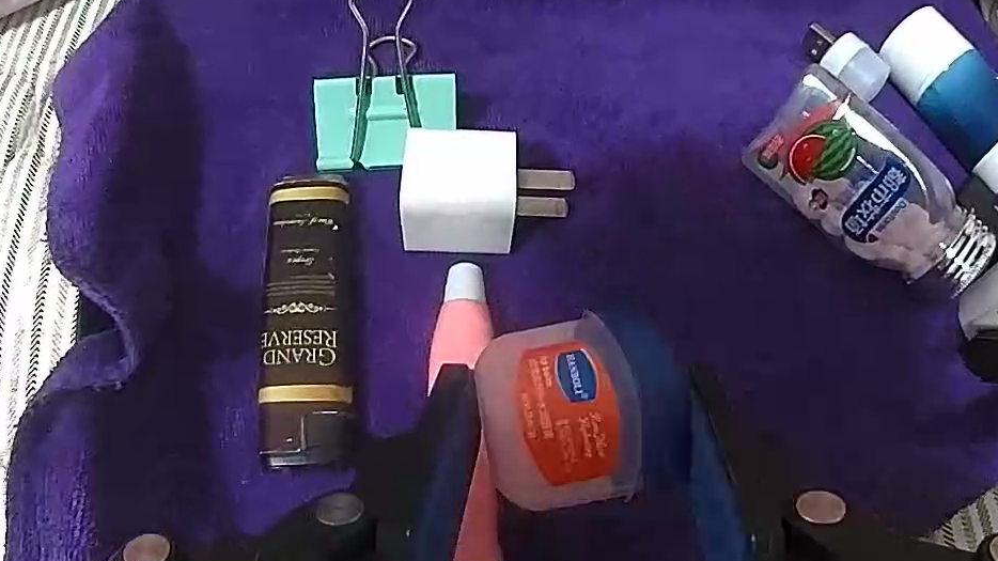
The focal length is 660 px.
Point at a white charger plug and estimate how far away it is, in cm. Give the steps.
Location: (457, 193)
Edge pixels: (484, 253), (489, 131)
Apparent size = √((489 - 484)² + (253 - 131)²) = 122 px
Real size ≈ 3.1 cm
Depth = focal length × real size / apparent size = 660 × 3.1 / 122 = 16.8 cm
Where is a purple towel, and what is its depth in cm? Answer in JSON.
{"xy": [642, 31], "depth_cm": 23.4}
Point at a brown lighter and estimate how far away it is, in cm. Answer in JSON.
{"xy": [308, 320], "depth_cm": 14.7}
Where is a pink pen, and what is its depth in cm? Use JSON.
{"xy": [463, 330], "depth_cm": 15.2}
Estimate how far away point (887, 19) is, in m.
0.26
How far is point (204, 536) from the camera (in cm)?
11.7
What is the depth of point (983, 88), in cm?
21.0
